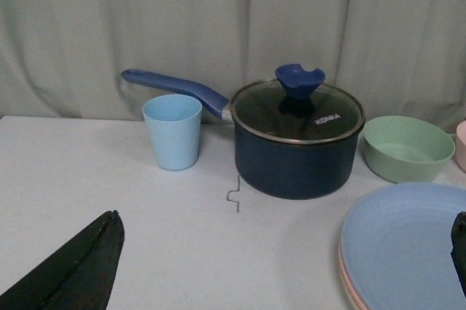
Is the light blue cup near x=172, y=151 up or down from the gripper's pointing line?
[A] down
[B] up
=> A
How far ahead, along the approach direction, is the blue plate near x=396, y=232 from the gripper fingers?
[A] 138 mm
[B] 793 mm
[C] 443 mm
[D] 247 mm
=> D
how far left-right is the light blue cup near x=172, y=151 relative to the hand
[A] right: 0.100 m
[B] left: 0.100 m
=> B
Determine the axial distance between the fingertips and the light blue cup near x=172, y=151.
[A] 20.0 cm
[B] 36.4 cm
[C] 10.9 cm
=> B
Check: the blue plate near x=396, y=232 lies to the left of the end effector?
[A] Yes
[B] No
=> B
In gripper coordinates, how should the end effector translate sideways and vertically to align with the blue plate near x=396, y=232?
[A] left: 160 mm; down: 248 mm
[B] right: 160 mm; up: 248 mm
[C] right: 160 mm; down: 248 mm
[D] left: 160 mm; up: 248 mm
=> C
